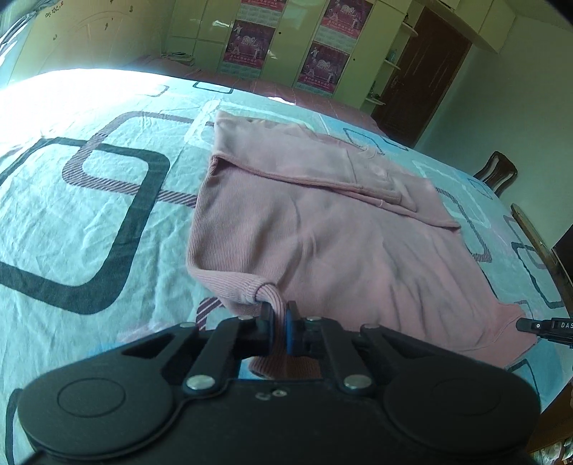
In the comparison between pixel (317, 339) and pixel (211, 37), the closer to the camera is pixel (317, 339).
Between pixel (256, 330) and pixel (417, 116), the object deeper in the scene is pixel (417, 116).
Comparing pixel (110, 170) and pixel (88, 367), the smaller distance from the camera belongs to pixel (88, 367).
From the viewpoint of this photo, pixel (487, 219) is 62 cm away.
